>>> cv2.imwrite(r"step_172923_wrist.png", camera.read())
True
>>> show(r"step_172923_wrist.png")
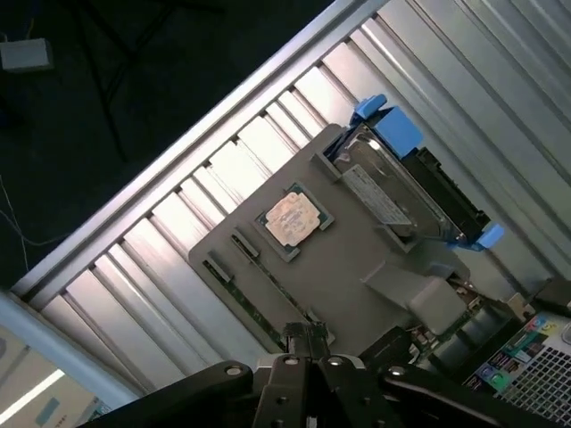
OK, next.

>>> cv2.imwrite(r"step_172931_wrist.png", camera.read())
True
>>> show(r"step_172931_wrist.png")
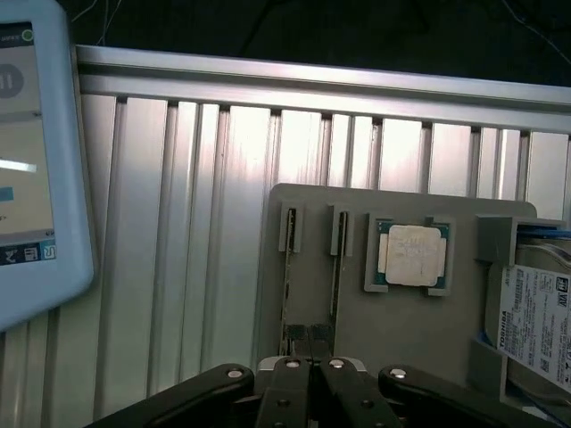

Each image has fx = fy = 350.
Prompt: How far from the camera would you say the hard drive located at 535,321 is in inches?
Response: About 8.3in

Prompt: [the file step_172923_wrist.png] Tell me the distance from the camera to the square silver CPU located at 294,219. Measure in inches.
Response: About 13.6in

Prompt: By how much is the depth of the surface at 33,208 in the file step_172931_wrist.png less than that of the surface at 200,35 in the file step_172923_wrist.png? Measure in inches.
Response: 37.0in

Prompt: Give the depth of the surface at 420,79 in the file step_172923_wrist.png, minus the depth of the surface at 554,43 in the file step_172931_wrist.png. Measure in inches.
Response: -29.5in

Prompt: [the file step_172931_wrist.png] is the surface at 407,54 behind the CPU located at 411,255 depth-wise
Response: Yes

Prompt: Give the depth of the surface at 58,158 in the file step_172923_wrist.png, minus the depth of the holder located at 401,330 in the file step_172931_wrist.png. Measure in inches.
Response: 35.6in

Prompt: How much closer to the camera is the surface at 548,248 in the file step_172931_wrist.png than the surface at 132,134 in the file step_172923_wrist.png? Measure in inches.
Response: 37.5in

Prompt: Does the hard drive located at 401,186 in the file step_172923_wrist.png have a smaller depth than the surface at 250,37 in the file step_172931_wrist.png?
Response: Yes

